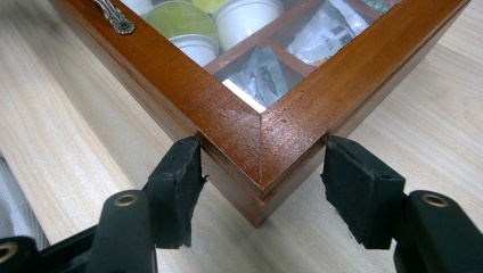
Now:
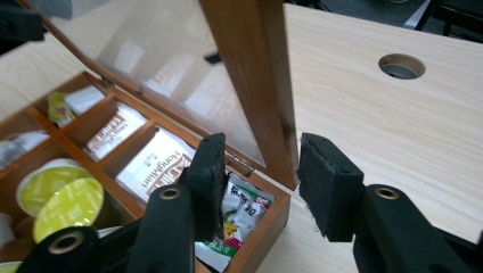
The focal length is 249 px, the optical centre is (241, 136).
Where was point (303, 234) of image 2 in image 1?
[442, 66]
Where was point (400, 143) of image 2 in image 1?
out of view
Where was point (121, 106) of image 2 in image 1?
out of view
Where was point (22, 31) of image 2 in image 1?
moved
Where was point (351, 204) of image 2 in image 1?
on the gripper
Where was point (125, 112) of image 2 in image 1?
out of view
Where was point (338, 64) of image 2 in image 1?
out of view
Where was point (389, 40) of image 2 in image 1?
out of view
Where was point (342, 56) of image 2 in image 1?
out of view
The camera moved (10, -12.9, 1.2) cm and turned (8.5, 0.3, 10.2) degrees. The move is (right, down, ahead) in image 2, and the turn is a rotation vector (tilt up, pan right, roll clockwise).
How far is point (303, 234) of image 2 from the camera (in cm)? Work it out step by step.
Same point in image 1: (442, 66)
Lens distortion: small
Without the rotation = (442, 66) rotated by (-8.5, -0.3, -10.2) degrees = (420, 72)
Parallax in y = 72 - 234 = -162 px
Pixels from centre = 72 - 136 = -64 px
Depth = (focal length * move down - pixels from centre * move ahead) / parallax = (249 * (-12.9) - (-64) * 1.2) / (-162) = (-3212.1 - (-76.8)) / (-162) = -3135.3 / (-162) = 19.4 cm
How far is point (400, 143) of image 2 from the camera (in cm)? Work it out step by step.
Same point in image 1: out of view, so can't triangulate
Estimated depth ~ 22.9 cm
